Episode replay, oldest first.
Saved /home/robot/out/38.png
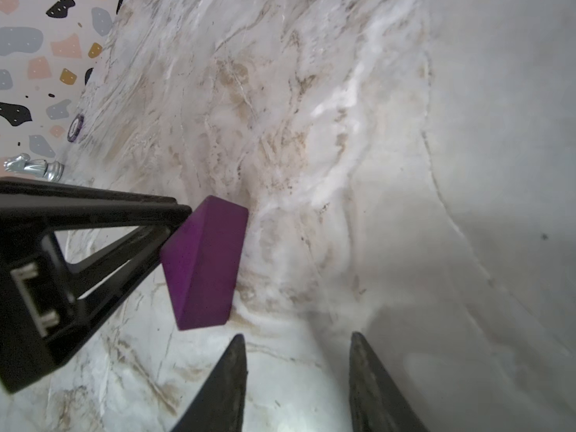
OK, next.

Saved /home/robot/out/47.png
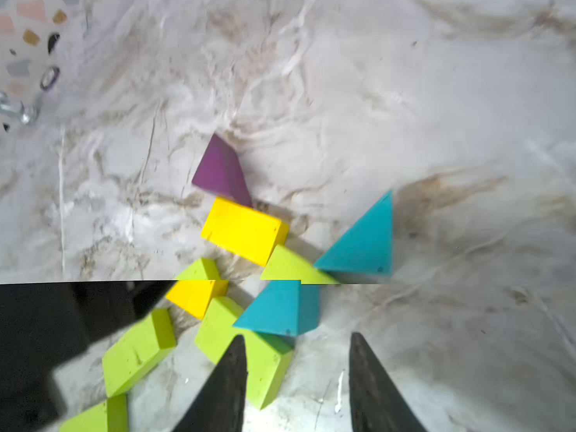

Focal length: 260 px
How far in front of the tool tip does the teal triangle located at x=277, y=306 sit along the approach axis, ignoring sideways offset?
approximately 1.7 inches
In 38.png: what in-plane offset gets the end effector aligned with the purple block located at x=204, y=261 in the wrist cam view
1.8 inches to the left; 0.3 inches up
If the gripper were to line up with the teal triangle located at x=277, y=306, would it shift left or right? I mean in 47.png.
left
